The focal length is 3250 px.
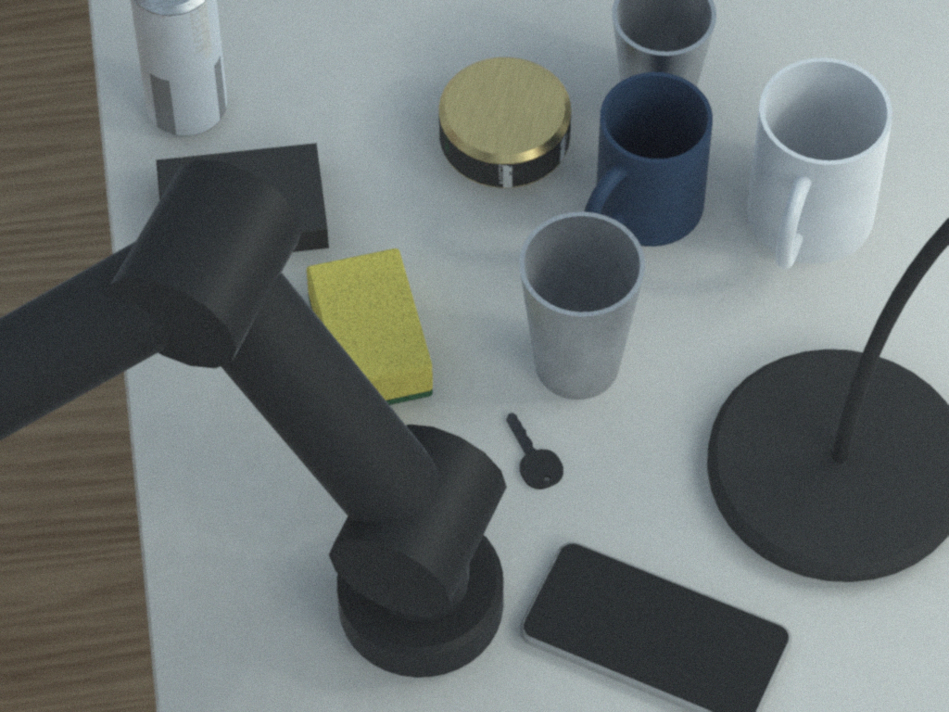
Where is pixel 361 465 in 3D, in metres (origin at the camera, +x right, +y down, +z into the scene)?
(-0.061, 0.060, 1.772)

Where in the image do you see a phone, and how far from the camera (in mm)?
[654, 633], 1910 mm

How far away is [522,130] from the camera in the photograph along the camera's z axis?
207.2 centimetres

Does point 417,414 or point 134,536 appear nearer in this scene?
point 417,414

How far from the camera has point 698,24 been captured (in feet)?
6.843

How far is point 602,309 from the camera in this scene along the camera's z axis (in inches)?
78.92

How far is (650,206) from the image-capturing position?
2.028 m

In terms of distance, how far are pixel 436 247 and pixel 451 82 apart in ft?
0.361

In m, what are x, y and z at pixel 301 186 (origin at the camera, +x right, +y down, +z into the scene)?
(-0.110, -0.107, 2.063)

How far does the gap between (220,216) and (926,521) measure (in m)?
0.508

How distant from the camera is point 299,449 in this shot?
5.795 ft

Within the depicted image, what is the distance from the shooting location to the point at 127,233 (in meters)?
2.072

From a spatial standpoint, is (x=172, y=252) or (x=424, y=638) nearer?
(x=172, y=252)

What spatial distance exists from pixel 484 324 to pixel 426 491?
0.830 feet

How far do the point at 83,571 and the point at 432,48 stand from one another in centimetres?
91.5

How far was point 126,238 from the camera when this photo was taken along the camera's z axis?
6.791 ft

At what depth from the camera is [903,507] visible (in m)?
1.944
